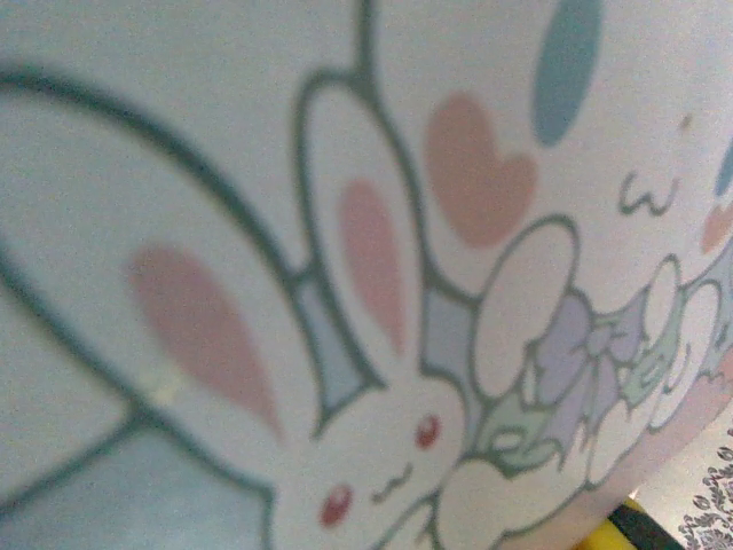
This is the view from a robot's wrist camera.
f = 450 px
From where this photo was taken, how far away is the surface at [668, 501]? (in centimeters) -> 50.0 cm.
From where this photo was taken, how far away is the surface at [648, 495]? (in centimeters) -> 51.3 cm.
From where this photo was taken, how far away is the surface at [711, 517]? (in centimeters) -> 47.3 cm.
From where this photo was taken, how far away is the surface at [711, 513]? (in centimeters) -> 47.4 cm.
